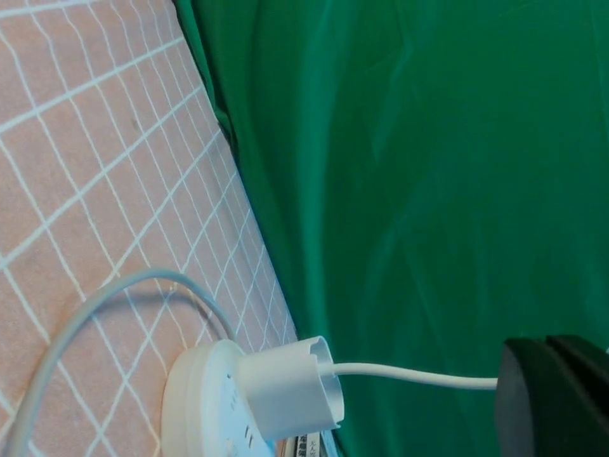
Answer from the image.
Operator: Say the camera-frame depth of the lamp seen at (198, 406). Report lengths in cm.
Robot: 34.6 cm
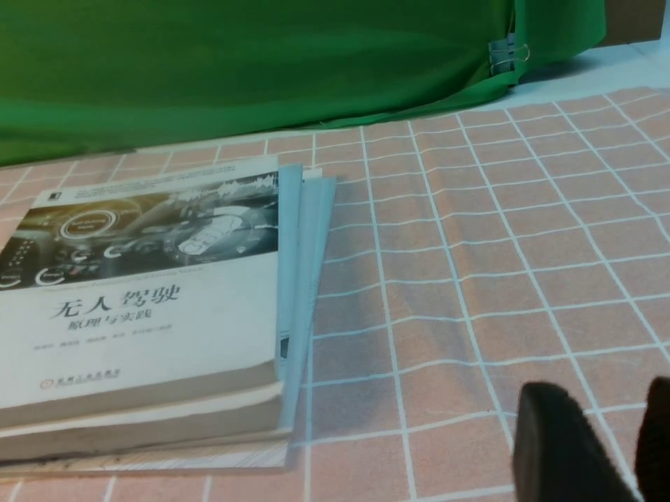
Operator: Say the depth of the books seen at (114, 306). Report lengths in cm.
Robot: 34.7 cm
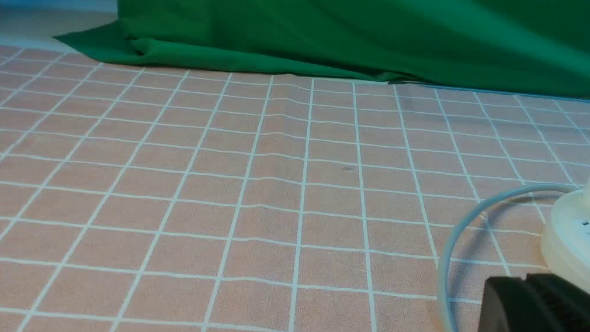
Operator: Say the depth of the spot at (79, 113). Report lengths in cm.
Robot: 51.1 cm
